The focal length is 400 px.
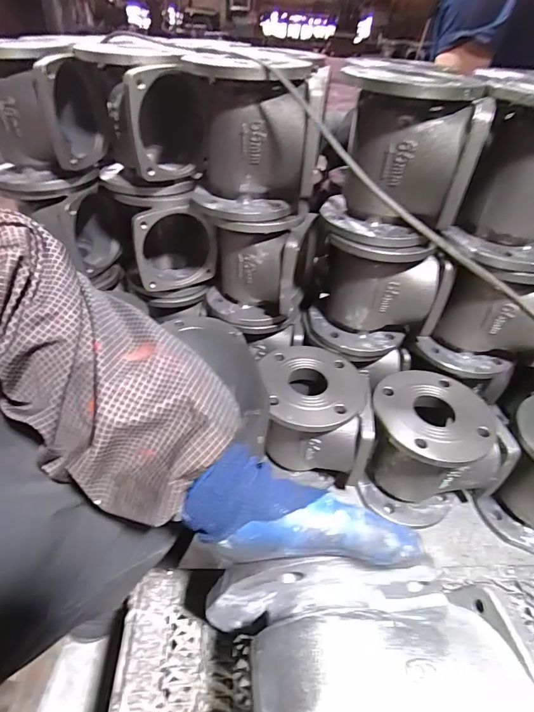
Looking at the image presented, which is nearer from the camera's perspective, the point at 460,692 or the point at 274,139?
the point at 460,692

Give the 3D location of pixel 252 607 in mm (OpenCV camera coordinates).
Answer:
(-11, 187, 299)

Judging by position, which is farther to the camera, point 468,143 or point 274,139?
point 274,139

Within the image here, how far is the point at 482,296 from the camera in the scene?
1.975 ft

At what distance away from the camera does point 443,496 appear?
700 millimetres

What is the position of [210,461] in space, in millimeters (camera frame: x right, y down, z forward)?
(-33, 61, 232)

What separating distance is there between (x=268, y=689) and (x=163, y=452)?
160 mm

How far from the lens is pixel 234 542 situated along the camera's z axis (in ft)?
0.801

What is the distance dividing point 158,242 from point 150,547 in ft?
2.213

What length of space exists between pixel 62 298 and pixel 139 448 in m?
0.103

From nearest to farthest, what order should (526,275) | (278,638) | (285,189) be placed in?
(278,638) → (526,275) → (285,189)

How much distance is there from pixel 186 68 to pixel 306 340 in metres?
0.446

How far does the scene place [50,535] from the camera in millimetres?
266

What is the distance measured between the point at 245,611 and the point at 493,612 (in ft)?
0.574

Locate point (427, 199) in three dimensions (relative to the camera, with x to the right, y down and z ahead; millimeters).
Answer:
(213, -207, 532)

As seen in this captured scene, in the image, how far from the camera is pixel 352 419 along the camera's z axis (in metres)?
0.620

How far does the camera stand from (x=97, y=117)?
0.720m

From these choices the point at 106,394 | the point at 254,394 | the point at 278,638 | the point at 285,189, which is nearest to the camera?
the point at 106,394

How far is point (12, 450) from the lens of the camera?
275 millimetres

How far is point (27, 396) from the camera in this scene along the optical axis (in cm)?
25.2

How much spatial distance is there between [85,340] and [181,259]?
2.189 feet

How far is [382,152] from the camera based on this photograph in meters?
0.523

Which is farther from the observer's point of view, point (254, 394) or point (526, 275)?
point (526, 275)
